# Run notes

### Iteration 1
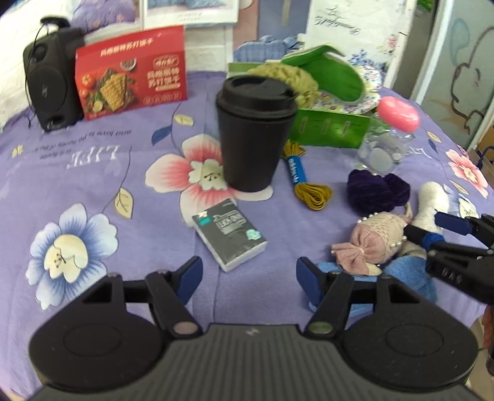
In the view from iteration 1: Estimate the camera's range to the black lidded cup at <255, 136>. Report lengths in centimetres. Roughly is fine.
21 cm

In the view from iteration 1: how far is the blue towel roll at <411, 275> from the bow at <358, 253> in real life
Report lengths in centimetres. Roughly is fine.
6 cm


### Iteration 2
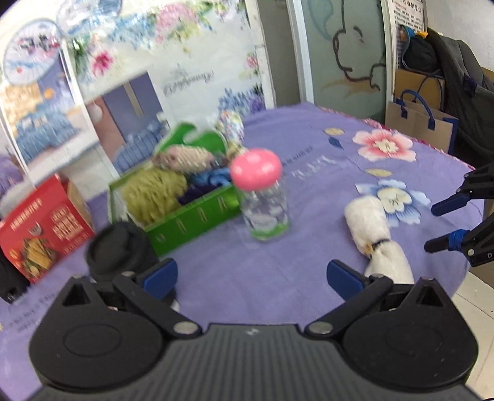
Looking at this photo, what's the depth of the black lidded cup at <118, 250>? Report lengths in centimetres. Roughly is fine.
20 cm

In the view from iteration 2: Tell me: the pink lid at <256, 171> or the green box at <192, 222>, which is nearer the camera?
the pink lid

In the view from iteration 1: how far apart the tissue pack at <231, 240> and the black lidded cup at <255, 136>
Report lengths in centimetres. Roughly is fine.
10 cm

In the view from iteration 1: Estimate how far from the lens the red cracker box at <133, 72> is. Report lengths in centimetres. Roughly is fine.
34 cm

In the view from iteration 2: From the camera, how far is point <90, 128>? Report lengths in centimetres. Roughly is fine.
39 cm

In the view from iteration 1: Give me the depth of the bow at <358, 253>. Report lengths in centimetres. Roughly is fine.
20 cm

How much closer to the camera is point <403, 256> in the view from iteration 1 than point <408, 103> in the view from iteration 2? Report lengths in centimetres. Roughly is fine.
79 cm

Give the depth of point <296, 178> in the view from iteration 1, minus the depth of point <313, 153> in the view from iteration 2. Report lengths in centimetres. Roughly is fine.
-21 cm

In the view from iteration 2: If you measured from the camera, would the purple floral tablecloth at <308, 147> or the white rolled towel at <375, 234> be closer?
the white rolled towel

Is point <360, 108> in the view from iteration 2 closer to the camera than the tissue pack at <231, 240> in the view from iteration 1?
no

